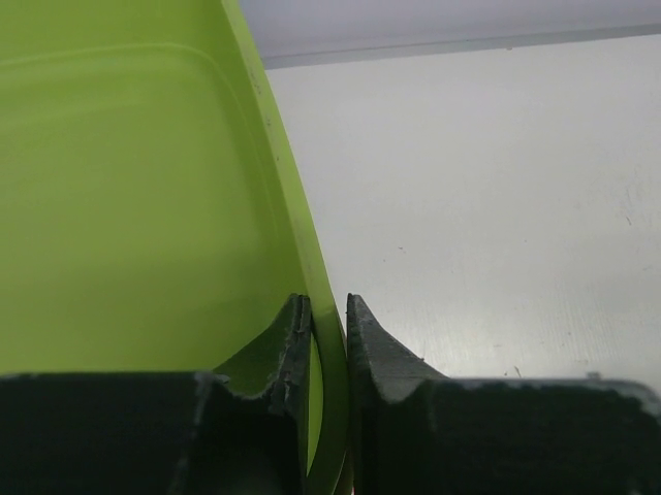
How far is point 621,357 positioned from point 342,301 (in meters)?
0.367

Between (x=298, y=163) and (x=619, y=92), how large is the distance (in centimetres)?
48.4

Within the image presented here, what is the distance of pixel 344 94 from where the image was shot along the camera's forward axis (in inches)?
23.07

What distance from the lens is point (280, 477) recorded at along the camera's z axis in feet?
0.232

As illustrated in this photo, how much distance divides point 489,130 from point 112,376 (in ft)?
2.046

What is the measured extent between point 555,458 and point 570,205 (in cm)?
61.8

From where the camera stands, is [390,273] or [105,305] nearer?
[105,305]

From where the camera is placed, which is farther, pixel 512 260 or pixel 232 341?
pixel 512 260

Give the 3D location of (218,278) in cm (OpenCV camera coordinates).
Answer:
(-6.1, 1.5, 21.9)

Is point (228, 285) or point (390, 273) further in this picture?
point (390, 273)

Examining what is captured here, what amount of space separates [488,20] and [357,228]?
0.357 m

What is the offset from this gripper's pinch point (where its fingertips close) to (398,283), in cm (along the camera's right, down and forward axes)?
(8.8, 2.3, 38.3)

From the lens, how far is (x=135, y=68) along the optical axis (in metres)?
0.277

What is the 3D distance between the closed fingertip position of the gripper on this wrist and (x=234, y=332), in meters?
0.080

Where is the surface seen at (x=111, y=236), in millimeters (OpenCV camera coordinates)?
(-124, -8, 226)

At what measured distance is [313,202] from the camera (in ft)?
1.815

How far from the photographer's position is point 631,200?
0.558m

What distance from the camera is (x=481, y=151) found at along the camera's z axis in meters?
0.570

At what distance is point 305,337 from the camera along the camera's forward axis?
10.0 cm

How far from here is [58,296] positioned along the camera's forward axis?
21.5 cm

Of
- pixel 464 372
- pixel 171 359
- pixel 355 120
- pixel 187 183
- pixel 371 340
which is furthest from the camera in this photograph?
pixel 355 120

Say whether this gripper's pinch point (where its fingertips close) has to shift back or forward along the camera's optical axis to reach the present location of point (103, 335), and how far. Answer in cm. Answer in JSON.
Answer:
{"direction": "forward", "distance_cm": 5.6}

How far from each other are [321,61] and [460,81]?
8.12 inches

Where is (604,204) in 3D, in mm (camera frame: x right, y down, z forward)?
(380, -65, 556)

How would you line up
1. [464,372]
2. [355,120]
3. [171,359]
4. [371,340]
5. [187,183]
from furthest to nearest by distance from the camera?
[355,120] > [464,372] > [187,183] > [171,359] > [371,340]

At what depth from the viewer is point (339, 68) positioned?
594mm

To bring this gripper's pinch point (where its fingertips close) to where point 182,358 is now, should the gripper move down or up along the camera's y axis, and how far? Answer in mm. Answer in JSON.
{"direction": "down", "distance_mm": 35}
